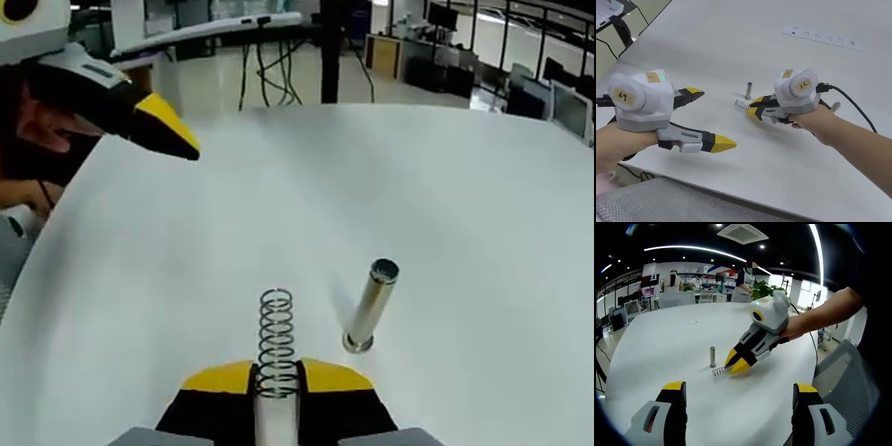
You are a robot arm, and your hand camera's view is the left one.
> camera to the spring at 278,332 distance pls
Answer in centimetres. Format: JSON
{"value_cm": 15.4}
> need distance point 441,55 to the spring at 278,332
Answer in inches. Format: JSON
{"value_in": 206.0}
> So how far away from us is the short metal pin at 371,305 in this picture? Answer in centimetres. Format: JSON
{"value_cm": 12.3}
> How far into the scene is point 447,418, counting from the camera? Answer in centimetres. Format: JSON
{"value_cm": 11.2}
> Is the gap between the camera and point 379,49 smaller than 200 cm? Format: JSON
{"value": false}
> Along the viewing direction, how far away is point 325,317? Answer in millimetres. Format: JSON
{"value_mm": 164}
